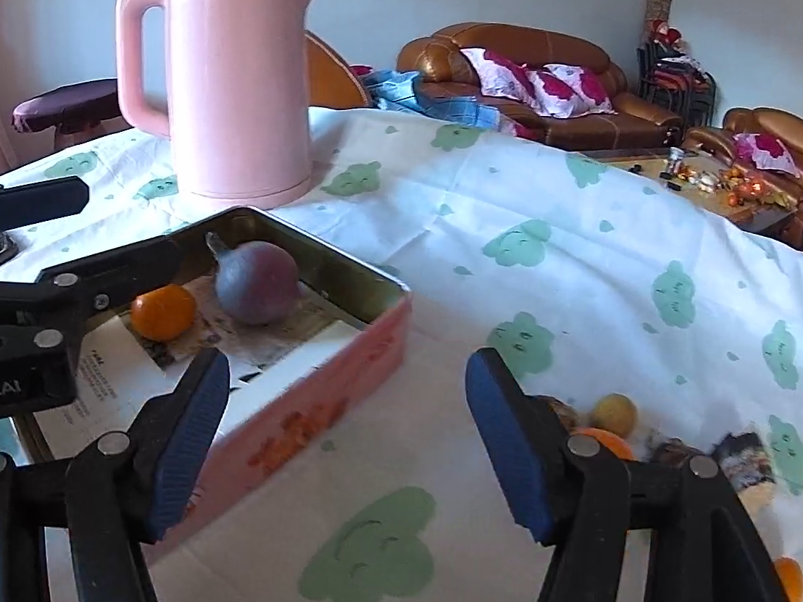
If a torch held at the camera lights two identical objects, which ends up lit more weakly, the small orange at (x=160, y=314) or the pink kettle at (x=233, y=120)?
the pink kettle
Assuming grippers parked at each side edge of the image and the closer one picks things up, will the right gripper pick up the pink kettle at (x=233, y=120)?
no
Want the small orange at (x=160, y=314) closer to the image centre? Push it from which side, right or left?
left
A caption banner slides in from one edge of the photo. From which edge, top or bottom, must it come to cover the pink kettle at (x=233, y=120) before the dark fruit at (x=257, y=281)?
top
